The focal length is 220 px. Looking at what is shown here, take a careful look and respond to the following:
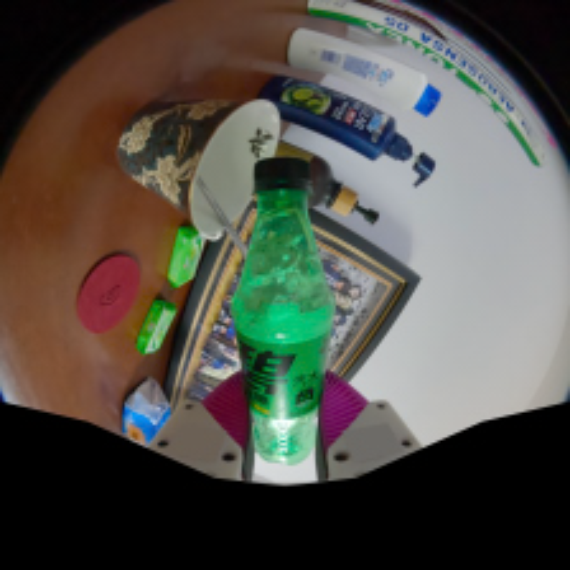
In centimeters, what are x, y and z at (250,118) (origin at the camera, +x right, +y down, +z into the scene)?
(-2.3, -10.9, 11.5)

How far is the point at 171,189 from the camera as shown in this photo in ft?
0.33

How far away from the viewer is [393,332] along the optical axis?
1.446 ft

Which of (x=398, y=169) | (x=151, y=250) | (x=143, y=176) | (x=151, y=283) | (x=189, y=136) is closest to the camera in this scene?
(x=189, y=136)

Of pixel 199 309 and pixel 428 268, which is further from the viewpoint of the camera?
pixel 428 268

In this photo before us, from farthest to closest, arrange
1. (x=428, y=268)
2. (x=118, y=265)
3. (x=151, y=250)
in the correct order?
(x=428, y=268) → (x=151, y=250) → (x=118, y=265)

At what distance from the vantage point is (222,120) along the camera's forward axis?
0.08 meters

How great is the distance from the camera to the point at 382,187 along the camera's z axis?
373 millimetres

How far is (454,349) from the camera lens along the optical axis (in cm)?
43.3

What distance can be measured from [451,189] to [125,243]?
1.869 ft

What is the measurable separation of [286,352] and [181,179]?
95 millimetres

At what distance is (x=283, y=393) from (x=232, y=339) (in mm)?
315

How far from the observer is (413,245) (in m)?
0.39

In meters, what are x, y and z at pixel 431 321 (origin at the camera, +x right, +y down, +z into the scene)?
(0.334, 0.086, 0.424)

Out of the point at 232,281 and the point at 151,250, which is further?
the point at 232,281

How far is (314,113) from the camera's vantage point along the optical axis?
0.674 ft

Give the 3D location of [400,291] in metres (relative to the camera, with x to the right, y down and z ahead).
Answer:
(0.204, 0.013, 0.358)

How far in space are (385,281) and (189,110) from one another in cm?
37.3

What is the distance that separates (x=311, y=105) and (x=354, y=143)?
71 millimetres

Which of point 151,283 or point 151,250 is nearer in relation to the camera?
point 151,250

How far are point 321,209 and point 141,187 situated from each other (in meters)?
0.31

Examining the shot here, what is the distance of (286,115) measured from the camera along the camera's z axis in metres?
0.22

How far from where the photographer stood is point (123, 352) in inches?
9.10
